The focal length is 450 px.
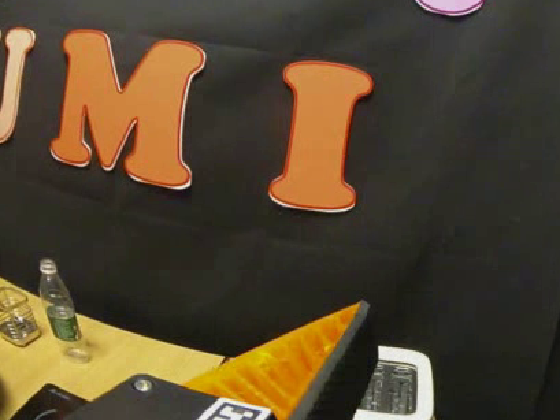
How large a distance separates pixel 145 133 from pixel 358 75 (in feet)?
1.389

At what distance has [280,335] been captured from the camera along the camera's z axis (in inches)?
34.25

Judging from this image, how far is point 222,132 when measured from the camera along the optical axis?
0.788 meters

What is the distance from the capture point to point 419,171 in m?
0.756

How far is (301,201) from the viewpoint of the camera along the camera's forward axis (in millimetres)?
800

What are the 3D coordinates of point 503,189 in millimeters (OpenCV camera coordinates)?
(403, -35, 722)

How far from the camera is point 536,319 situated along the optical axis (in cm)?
76.3

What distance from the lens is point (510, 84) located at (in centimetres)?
68.5

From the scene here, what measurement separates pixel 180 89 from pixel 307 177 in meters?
0.298

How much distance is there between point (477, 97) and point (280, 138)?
0.372 m

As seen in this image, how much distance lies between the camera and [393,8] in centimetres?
69.1

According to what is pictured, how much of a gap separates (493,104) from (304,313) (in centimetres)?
58.6

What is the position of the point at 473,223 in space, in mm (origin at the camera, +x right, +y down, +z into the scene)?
(348, 35, 747)

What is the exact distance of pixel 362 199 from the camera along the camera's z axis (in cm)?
78.3

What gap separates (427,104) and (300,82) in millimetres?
236

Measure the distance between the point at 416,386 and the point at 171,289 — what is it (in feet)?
1.764

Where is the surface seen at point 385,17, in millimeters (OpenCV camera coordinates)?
(171, -389, 696)

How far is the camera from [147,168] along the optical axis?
829 mm
